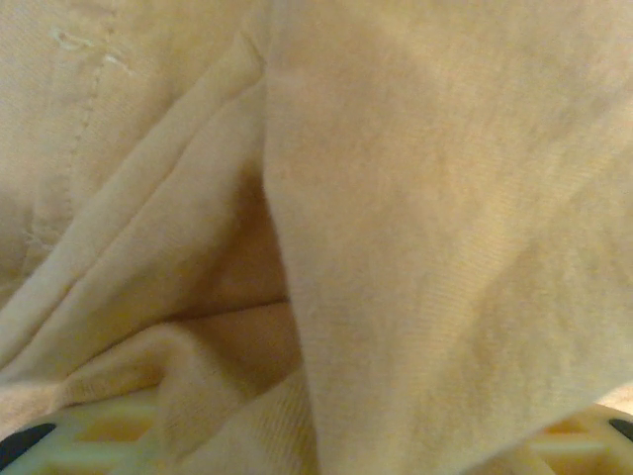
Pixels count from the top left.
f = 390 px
**Estimate depth: pixel (124,384). (Unit: cm) A rough figure will do. Answer in JSON.**
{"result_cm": 7}

**From pixel (124,384), how far is pixel (11,149), in cm? A rough figure will do. Answer in JSON.**
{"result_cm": 5}

**I'd like the distance from the camera to pixel (66,187). (Unit: cm) A rough figure will do. Answer in JSON.**
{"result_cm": 7}

